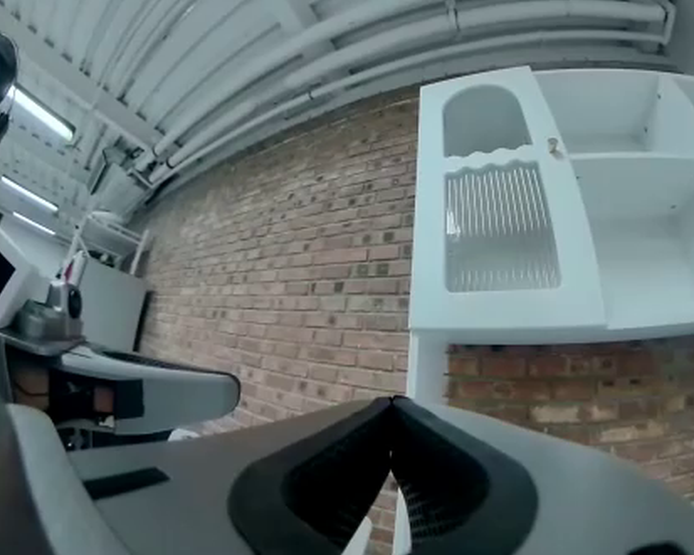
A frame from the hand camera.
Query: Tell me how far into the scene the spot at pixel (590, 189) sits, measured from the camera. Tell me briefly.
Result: Approximately 37.3 centimeters.
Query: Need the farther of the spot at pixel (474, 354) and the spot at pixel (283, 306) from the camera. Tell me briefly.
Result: The spot at pixel (283, 306) is the more distant one.
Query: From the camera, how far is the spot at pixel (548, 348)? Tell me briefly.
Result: Roughly 50.3 centimeters from the viewpoint.
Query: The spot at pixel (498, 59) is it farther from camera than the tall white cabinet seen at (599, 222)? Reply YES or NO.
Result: YES
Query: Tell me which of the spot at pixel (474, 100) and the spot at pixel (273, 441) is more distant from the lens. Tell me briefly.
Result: It would be the spot at pixel (474, 100).
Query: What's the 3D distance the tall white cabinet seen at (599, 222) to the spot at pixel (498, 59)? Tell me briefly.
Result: The distance is about 103.1 centimeters.
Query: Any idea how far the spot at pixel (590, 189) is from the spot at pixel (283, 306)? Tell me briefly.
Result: roughly 103.3 centimeters
